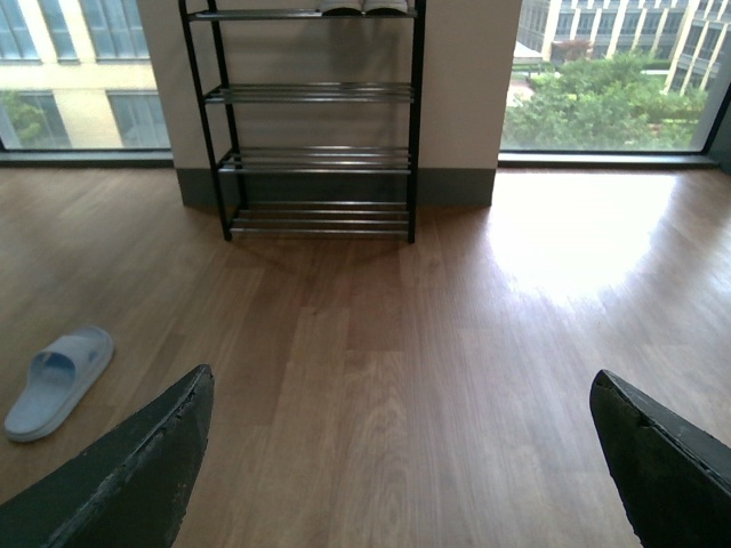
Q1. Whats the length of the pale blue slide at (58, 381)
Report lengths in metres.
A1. 0.23 metres

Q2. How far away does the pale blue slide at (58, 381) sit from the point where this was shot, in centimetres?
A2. 76 centimetres

